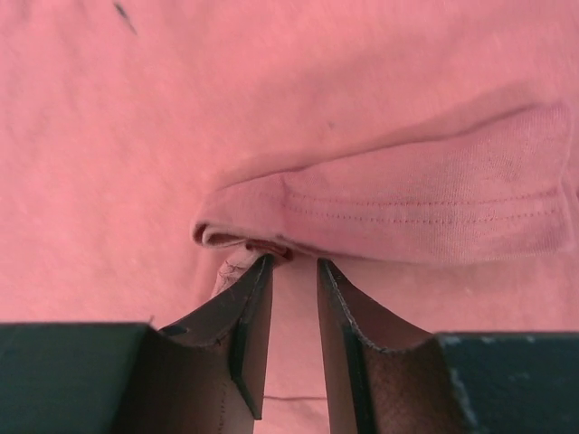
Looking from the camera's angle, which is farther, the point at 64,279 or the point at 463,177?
the point at 64,279

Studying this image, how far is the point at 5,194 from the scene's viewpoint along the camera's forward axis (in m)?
0.178

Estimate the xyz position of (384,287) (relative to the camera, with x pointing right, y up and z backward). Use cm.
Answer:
(4.0, -3.0, -16.2)

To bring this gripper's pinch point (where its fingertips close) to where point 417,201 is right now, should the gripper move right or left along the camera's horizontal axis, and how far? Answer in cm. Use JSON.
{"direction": "right", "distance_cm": 5.1}

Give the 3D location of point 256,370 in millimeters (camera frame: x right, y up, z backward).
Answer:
(-11, -41, -97)

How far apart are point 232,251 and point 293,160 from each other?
0.053 m

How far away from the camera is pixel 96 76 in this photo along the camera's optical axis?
0.153 meters

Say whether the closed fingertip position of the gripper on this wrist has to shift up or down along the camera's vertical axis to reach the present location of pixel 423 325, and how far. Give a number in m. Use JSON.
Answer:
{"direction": "down", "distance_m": 0.030}

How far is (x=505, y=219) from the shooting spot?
0.142m

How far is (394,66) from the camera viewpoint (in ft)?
0.439

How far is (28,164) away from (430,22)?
0.621ft

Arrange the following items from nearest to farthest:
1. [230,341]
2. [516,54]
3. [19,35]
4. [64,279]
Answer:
[230,341]
[516,54]
[19,35]
[64,279]

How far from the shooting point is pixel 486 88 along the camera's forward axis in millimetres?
131

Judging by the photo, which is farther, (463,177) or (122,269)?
(122,269)

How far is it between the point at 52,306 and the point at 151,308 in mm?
60

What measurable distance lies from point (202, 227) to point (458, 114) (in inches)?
4.63

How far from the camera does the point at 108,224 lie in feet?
0.570

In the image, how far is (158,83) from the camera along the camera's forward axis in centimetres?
14.9

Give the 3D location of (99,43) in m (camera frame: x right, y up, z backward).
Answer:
(-0.083, 0.076, -0.148)

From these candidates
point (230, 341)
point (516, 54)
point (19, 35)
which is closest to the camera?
point (230, 341)

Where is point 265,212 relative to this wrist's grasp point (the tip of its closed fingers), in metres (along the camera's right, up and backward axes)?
(-0.012, 0.023, -0.009)

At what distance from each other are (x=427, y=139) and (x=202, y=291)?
12.5cm

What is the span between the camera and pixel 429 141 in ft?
0.459

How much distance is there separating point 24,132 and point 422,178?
182mm

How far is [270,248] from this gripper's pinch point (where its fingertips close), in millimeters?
18

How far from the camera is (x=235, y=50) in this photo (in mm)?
141

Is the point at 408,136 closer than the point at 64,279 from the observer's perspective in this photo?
Yes
